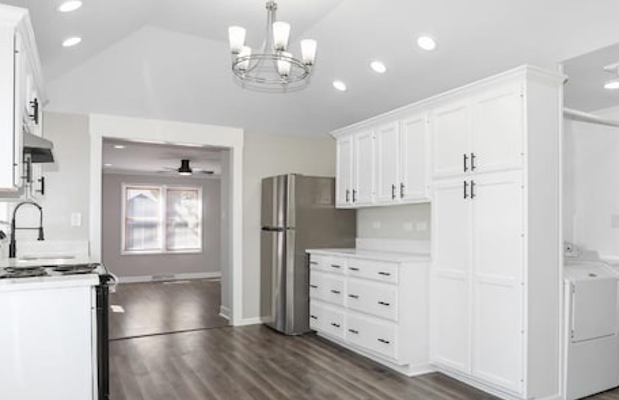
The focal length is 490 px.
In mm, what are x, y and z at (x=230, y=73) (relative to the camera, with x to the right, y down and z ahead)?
(-806, -1299, 5212)

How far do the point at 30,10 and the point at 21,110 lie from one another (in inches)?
27.9

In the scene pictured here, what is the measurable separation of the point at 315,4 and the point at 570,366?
10.9 ft

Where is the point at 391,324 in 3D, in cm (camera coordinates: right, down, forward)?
(69, 105, 397)

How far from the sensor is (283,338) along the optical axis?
520cm

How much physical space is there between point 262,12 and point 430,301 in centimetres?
274

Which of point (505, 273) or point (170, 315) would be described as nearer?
point (505, 273)

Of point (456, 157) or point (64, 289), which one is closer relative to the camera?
point (64, 289)

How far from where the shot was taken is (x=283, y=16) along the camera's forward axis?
13.7 ft

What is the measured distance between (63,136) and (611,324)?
526 centimetres

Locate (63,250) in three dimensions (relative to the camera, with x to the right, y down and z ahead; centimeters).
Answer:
(-238, 50, 495)

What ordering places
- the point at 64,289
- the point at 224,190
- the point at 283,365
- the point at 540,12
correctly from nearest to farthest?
the point at 64,289 < the point at 540,12 < the point at 283,365 < the point at 224,190

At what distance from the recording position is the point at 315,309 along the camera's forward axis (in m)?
5.23

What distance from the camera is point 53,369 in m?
2.49

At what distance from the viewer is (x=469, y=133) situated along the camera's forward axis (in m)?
3.56

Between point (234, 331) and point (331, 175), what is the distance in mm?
2451

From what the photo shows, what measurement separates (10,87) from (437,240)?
9.63 ft

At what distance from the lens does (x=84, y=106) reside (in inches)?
205

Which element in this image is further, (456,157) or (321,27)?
(321,27)

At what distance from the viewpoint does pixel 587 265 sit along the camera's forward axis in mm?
3595

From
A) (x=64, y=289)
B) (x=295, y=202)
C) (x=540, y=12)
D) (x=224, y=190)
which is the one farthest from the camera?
(x=224, y=190)

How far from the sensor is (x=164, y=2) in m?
3.95

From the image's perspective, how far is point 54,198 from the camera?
16.6 feet
